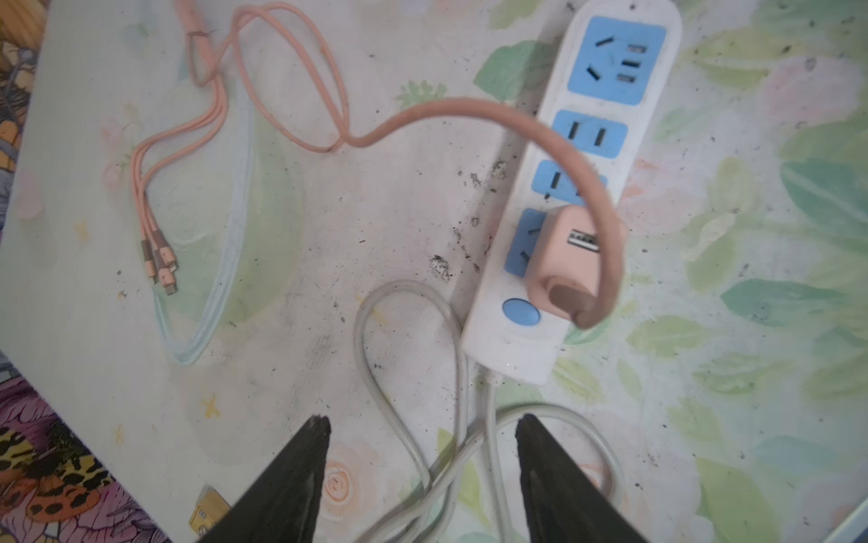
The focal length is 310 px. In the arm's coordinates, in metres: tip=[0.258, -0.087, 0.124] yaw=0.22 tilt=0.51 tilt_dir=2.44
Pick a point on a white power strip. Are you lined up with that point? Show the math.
White power strip: pixel (512, 338)
Spot straight below the gripper: (468, 346)
Gap right in the picture ≈ 0.024 m
Gap up in the picture ≈ 0.006 m
Picture right, in the arm's axes = (cos(yaw), sin(yaw)) = (cos(0.22), sin(0.22)) = (0.976, 0.218)
Picture up, in the arm's axes = (-sin(yaw), cos(yaw)) = (-0.218, 0.976)
Move = gap right · picture right + gap up · picture up = 0.024 · (0.976, 0.218) + 0.006 · (-0.218, 0.976) = (0.022, 0.011) m
Target = tip + move = (0.258, -0.087) + (0.022, 0.011) = (0.280, -0.076) m
Distance to move = √(0.022² + 0.011²) = 0.025 m
Lined up (within 0.02 m)? 0.025 ≥ 0.02, so no
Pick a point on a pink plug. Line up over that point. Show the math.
Pink plug: pixel (559, 263)
Spot straight below the gripper: (468, 346)
Gap right in the picture ≈ 0.043 m
Gap up in the picture ≈ 0.049 m
Picture right, in the arm's axes = (cos(yaw), sin(yaw)) = (cos(0.22), sin(0.22)) = (0.976, 0.218)
Picture up, in the arm's axes = (-sin(yaw), cos(yaw)) = (-0.218, 0.976)
Move = gap right · picture right + gap up · picture up = 0.043 · (0.976, 0.218) + 0.049 · (-0.218, 0.976) = (0.031, 0.057) m
Target = tip + move = (0.258, -0.087) + (0.031, 0.057) = (0.289, -0.030) m
Distance to move = √(0.031² + 0.057²) = 0.065 m
Already lined up (within 0.02 m)? 0.065 ≥ 0.02, so no
